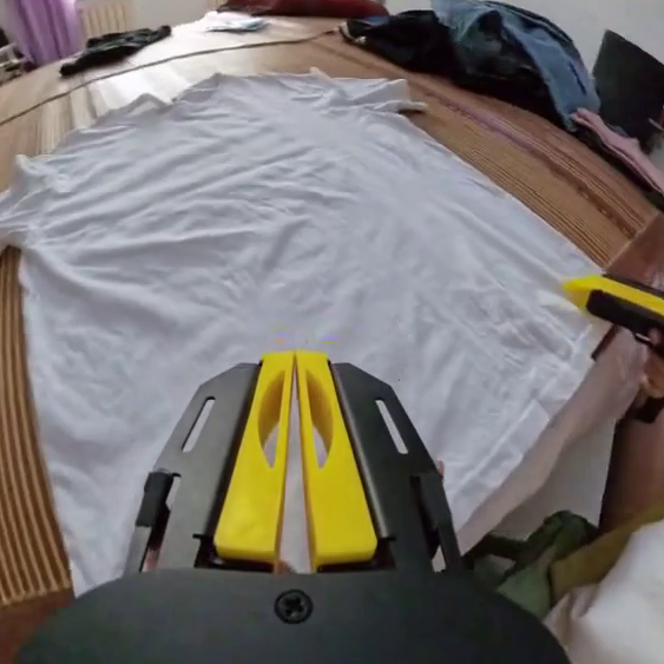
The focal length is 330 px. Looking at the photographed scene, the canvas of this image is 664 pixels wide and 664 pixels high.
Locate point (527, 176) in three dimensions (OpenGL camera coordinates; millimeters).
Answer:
(395, 311, -565)

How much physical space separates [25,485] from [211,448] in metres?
0.300

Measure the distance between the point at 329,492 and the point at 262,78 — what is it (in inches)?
37.11

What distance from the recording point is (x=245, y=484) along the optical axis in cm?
7.1

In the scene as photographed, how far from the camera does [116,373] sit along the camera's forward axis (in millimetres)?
267

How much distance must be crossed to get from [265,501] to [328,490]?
1.5cm

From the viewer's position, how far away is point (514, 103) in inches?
31.40

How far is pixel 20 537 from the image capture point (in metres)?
0.174

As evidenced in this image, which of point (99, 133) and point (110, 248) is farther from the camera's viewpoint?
point (99, 133)

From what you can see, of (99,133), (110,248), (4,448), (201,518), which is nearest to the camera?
(201,518)

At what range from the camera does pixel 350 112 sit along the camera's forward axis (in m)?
0.616

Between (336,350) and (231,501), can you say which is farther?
(336,350)

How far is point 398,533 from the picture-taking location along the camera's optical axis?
0.063 m

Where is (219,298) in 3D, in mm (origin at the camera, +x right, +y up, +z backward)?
(-113, 35, -323)

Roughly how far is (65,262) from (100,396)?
7.96 inches

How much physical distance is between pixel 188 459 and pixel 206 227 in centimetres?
35.9

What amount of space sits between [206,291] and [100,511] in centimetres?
23.3

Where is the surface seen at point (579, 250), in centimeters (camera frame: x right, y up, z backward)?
(40.7, 13.7, -45.4)

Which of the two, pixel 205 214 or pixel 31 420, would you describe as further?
pixel 205 214

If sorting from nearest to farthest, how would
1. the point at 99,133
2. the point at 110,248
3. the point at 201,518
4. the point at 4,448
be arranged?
the point at 201,518
the point at 4,448
the point at 110,248
the point at 99,133

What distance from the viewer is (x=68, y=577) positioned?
0.555 feet

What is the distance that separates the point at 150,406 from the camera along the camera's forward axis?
0.847 ft

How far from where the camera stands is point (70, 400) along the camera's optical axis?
244 millimetres
